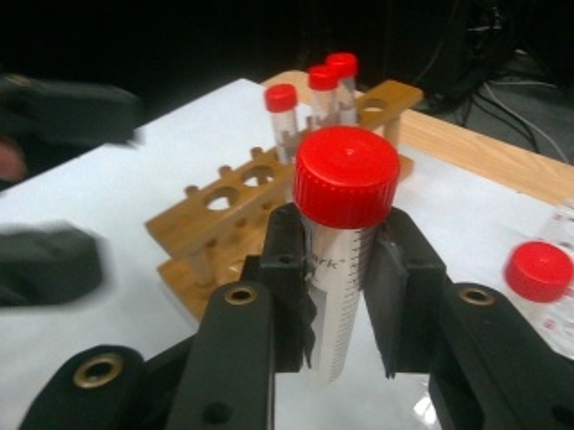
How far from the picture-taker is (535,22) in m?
1.622

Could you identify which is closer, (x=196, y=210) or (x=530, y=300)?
(x=530, y=300)

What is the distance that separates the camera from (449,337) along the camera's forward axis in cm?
6.5

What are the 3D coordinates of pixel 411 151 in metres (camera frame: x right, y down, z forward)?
(0.129, -0.066, 0.400)

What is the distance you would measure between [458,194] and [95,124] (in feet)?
0.969

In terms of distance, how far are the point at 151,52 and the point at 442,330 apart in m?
1.210

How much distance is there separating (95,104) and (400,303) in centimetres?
15.7

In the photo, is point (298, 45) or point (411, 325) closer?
point (411, 325)

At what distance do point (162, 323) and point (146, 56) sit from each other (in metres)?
1.011

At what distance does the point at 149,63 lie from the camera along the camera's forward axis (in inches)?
43.76

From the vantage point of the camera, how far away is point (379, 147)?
2.60 inches

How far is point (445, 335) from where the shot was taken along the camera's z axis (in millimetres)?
67

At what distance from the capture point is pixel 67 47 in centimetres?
92.9

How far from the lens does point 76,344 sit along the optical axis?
0.279 m

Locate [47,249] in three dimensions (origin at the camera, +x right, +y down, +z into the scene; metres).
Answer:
(-0.060, 0.009, 0.100)

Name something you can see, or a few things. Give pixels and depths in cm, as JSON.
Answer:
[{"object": "red-capped tube", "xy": [343, 260], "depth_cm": 7.9}]

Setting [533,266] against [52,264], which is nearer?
[52,264]

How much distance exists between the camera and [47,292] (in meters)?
0.103
